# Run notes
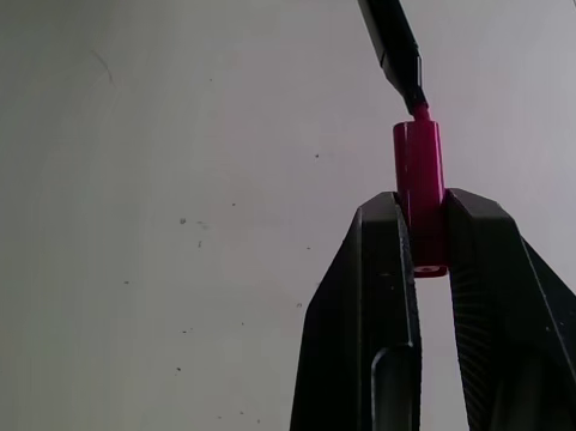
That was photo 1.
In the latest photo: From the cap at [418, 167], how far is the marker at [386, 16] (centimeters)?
about 3.8 cm
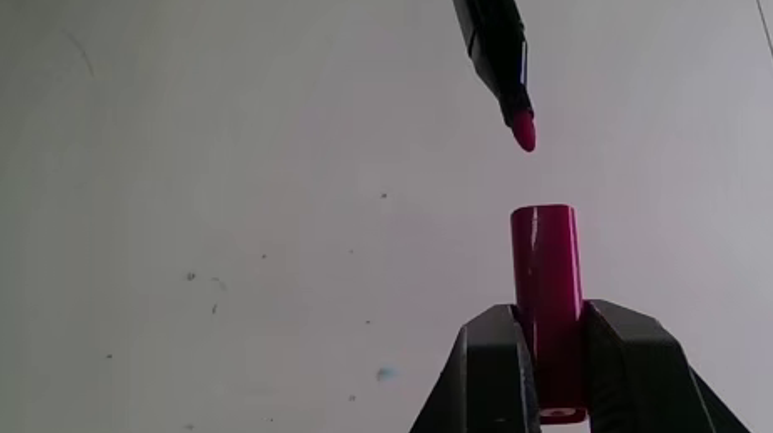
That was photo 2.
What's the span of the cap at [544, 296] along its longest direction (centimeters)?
about 3.3 cm
